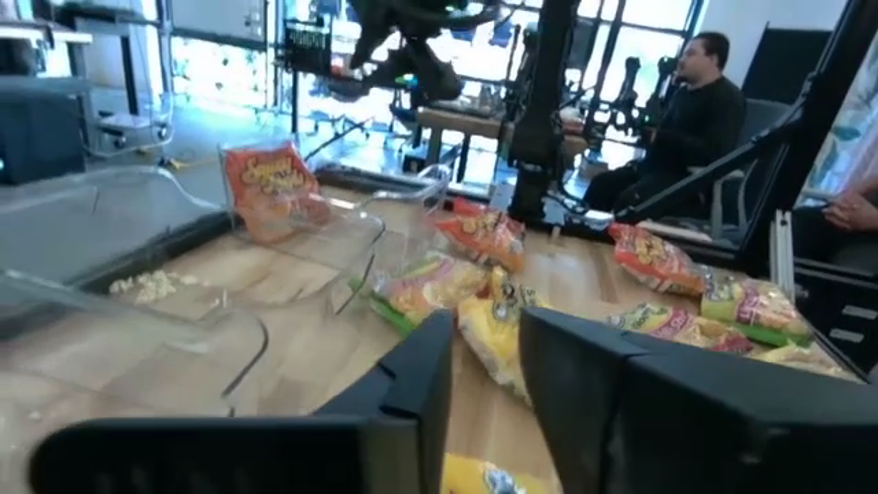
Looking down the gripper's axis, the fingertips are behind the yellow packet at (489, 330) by 8.4 inches.
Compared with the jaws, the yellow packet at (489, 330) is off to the right.
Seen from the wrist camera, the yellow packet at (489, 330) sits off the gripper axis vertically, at 4.8 inches down.
